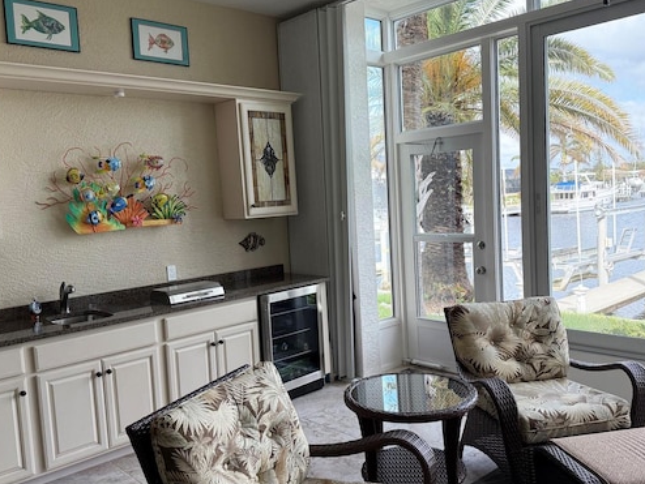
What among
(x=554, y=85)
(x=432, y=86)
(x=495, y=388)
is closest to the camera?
(x=495, y=388)

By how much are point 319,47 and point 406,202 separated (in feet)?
4.72

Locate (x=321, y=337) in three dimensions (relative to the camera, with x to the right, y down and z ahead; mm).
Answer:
(-3, 731, 4575)

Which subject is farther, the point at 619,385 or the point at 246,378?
the point at 619,385

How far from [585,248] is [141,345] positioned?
2.85m

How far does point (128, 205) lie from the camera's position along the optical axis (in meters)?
3.98

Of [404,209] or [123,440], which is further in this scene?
[404,209]

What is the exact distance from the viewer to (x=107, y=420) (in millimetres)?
3429

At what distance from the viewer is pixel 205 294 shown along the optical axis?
156 inches

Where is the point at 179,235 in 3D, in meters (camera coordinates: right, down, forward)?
(-1.03, -0.05, 4.34)

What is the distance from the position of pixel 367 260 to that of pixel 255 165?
116cm

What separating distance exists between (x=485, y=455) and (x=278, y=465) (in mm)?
1648

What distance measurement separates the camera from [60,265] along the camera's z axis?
376cm

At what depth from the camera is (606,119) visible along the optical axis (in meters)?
3.69

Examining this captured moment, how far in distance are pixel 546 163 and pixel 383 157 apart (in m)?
1.47

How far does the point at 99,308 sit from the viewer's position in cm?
385

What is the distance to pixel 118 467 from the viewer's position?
3.45 meters

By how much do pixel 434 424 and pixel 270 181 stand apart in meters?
2.11

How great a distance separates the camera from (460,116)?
15.0 feet

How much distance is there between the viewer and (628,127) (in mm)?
3585

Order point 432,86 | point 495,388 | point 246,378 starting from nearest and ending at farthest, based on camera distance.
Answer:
point 246,378 → point 495,388 → point 432,86

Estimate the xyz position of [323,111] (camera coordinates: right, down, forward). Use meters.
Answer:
(0.01, -1.00, 4.58)

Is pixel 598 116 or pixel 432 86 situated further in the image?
pixel 432 86
